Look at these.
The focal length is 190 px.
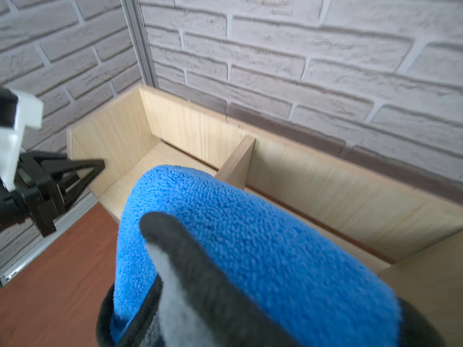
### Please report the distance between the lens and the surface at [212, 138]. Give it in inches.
Around 10.6 in

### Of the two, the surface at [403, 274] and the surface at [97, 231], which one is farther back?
The surface at [97, 231]

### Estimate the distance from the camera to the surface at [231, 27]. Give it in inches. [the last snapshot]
Around 16.9 in

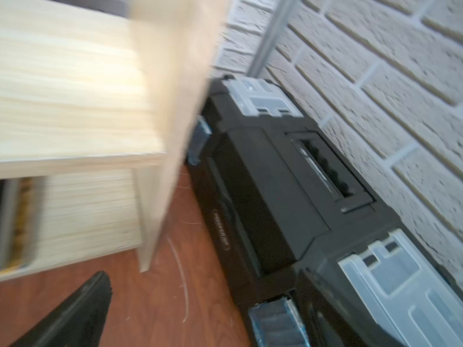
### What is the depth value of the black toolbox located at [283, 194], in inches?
Around 9.1 in

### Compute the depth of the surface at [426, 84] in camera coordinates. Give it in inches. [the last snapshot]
Around 12.4 in

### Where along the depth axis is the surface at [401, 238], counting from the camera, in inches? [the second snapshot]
Around 10.9 in

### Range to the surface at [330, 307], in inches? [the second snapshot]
Around 3.0 in

